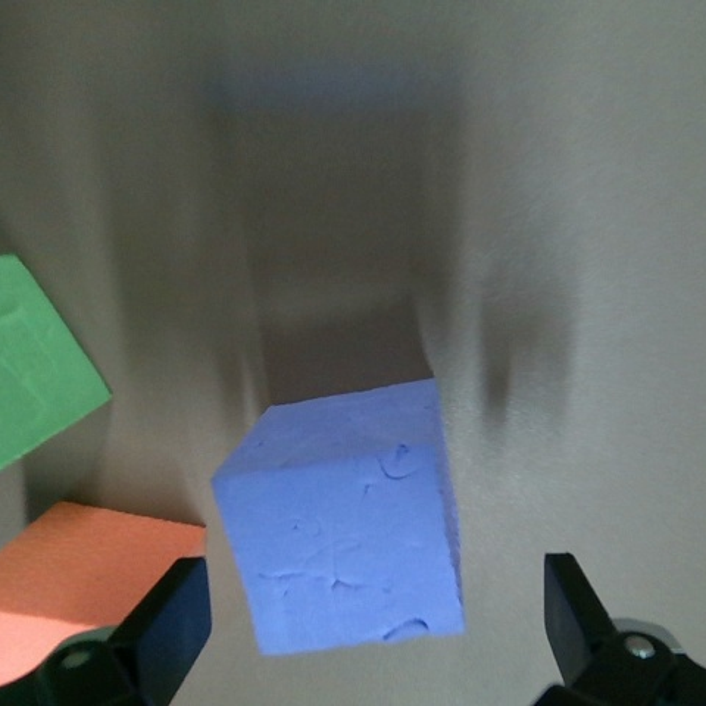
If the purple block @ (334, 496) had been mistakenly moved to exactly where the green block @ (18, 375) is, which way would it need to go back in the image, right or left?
right
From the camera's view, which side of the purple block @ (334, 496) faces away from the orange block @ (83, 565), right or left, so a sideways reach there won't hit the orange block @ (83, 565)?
right
